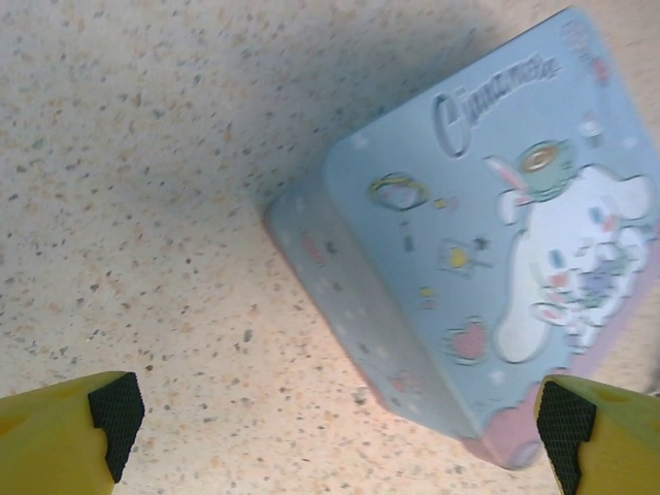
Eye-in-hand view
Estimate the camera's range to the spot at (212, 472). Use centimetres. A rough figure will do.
About 16 centimetres
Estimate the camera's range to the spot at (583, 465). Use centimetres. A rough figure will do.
About 8 centimetres
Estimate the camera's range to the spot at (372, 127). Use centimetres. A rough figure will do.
About 13 centimetres
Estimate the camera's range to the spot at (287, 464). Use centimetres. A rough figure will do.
About 18 centimetres
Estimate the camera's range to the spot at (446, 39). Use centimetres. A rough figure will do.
About 26 centimetres
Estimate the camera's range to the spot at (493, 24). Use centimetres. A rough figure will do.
About 28 centimetres
